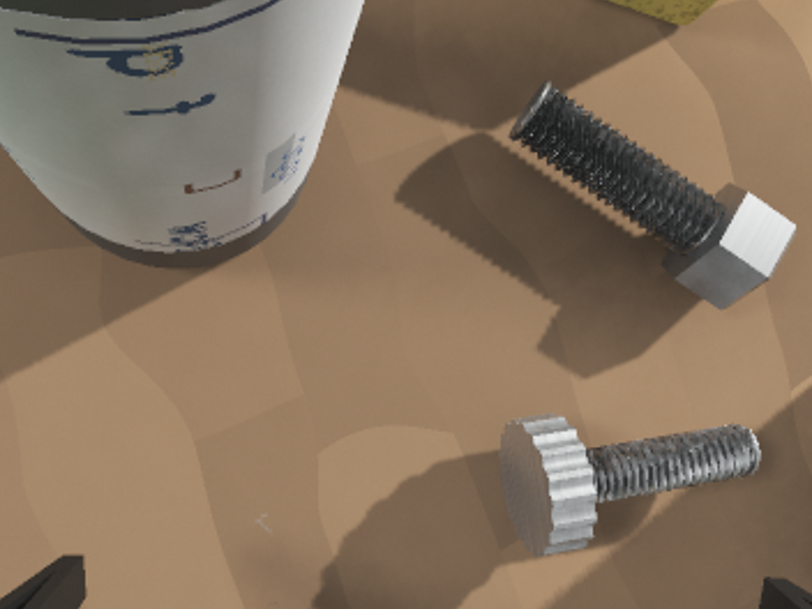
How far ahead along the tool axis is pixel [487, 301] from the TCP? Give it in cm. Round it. 5 centimetres.
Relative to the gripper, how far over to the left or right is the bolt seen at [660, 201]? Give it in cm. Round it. Right 5 centimetres.
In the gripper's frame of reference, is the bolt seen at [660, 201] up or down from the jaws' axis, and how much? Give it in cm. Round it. Up 5 centimetres.
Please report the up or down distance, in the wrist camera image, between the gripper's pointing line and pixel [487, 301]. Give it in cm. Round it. Up 3 centimetres.
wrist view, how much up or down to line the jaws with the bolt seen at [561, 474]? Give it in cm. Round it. Up 1 centimetre.
